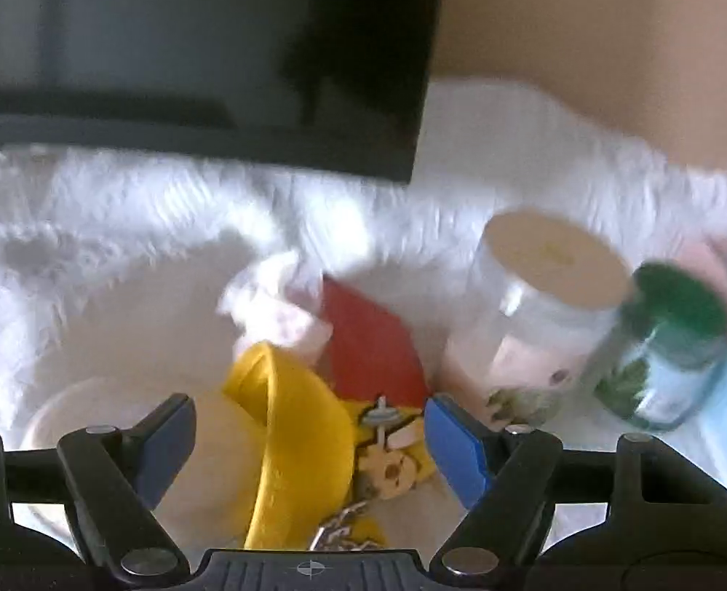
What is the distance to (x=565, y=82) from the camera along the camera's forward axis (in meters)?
0.38

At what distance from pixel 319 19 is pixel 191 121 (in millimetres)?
86

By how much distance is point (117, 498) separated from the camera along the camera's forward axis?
0.07 metres

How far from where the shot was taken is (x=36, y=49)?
0.23m

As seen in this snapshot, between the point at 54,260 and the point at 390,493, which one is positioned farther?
the point at 54,260

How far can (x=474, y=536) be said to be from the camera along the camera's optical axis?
0.223 feet

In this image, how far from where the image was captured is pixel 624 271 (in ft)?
0.75

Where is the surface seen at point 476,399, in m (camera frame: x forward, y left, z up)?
(0.245, -0.053, -0.048)

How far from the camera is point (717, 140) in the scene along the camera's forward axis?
1.344 ft

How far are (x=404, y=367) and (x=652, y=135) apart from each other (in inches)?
12.77

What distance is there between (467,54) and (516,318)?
0.24 metres

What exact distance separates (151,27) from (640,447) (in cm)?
27.0

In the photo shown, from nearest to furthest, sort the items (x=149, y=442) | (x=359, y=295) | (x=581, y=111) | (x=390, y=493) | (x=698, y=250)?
(x=149, y=442) < (x=390, y=493) < (x=359, y=295) < (x=698, y=250) < (x=581, y=111)

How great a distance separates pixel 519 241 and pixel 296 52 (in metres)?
0.14

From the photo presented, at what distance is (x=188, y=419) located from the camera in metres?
0.12

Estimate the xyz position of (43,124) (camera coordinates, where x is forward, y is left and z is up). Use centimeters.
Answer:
(25.8, 18.1, 9.7)

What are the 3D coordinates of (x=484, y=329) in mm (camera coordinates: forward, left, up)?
(231, -53, -15)

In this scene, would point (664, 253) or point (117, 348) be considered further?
point (664, 253)

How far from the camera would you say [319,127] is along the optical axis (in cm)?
26.6

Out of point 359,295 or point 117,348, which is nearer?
point 117,348

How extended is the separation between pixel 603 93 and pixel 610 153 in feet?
0.17

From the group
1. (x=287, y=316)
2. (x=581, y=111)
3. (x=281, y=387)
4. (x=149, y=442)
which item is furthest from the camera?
(x=581, y=111)

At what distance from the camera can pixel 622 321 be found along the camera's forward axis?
26.0 cm
